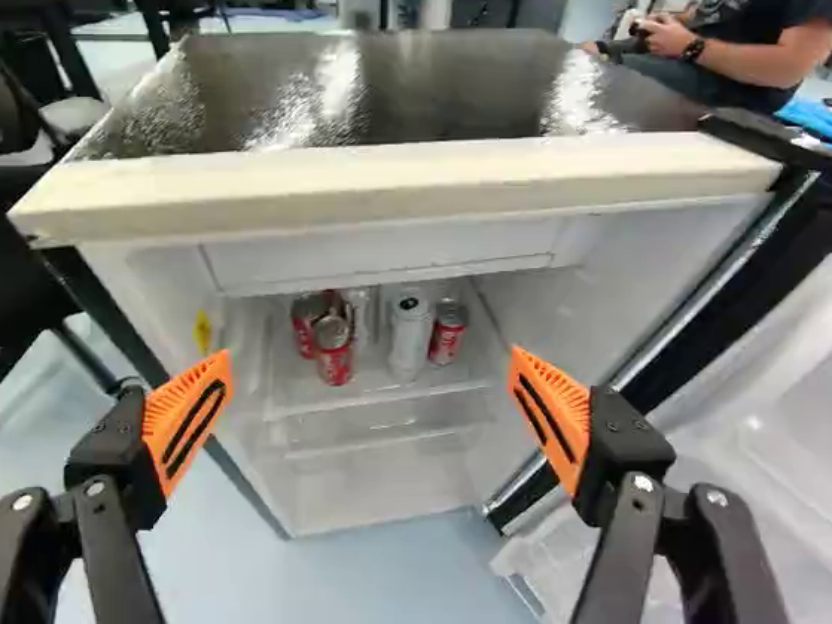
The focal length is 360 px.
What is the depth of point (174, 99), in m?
0.25
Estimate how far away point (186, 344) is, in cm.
27.0
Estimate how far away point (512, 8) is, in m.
2.32
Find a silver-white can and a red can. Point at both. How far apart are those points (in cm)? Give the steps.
Silver-white can: pixel (410, 304), depth ≈ 46.4 cm
Red can: pixel (450, 312), depth ≈ 51.1 cm
Gap across the image ≈ 6.5 cm
Depth gap = 51.1 − 46.4 = 4.7 cm
Total distance = √(gap across the image² + depth gap²) = √(6.5² + 4.7²) = 8.0 cm
